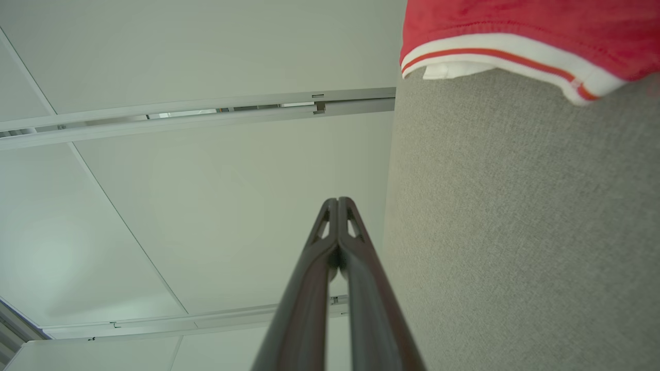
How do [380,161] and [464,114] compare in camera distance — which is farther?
[380,161]

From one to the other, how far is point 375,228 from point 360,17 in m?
0.734

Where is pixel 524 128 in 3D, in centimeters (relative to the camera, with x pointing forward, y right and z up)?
(16.6, 12.9, 3.7)

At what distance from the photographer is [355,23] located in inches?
25.68

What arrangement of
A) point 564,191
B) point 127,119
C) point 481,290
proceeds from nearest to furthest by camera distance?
point 564,191 → point 481,290 → point 127,119

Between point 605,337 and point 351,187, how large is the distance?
82.5 cm

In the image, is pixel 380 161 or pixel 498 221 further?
pixel 380 161

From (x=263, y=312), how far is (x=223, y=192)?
0.709m

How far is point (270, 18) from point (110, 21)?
15.54 inches

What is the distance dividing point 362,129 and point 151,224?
852mm

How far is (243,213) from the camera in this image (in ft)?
3.138

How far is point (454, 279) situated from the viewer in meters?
0.260

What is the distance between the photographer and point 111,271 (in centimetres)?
105.0

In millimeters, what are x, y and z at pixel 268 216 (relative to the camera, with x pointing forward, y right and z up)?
(978, -233, -123)

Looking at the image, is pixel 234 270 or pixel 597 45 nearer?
pixel 597 45

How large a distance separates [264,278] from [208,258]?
26.3 centimetres

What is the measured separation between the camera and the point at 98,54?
25.08 inches

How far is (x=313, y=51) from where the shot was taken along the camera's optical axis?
683mm

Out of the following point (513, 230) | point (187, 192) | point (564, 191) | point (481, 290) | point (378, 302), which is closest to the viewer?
point (378, 302)

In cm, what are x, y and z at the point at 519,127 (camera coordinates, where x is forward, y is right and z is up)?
(16.9, 12.9, 3.8)

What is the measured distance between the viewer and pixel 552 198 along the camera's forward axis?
0.494 ft

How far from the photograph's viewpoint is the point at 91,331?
126.5 cm

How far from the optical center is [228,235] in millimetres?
1010
